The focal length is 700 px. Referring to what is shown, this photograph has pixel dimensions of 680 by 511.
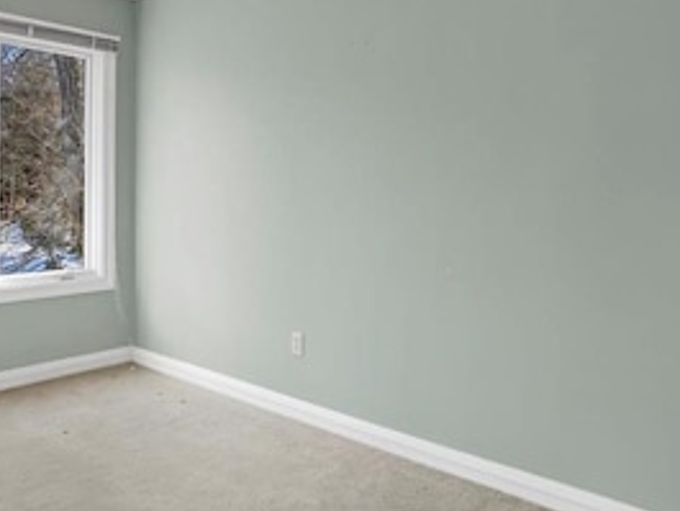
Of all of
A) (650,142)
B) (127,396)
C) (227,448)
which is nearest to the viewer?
(650,142)

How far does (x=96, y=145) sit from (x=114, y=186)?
29cm

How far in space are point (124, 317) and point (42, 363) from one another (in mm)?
605

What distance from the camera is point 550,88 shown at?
275 centimetres

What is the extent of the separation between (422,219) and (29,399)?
2.41m

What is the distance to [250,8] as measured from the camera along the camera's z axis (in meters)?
3.85

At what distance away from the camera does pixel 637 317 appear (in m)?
2.61

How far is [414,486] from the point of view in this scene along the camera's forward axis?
3.04 m

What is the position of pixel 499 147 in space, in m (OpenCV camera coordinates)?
(0.66, -0.46, 2.91)

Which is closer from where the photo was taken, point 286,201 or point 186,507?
point 186,507

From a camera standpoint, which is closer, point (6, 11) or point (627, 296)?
point (627, 296)

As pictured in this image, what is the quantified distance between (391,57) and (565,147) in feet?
3.17

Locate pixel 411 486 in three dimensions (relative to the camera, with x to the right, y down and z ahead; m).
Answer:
(0.29, 0.95, 3.04)

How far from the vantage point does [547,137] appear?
2.77 m

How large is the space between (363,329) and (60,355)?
2.05 m

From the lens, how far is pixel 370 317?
3446 millimetres

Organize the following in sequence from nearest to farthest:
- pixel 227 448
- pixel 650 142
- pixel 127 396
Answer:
pixel 650 142 < pixel 227 448 < pixel 127 396

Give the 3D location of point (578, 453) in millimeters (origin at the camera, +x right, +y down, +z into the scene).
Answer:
(907, 744, 2800)

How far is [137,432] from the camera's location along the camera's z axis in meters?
3.49

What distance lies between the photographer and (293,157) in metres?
3.70

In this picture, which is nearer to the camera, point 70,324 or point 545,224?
point 545,224

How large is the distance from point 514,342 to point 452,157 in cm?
82

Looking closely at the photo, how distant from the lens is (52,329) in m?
4.29
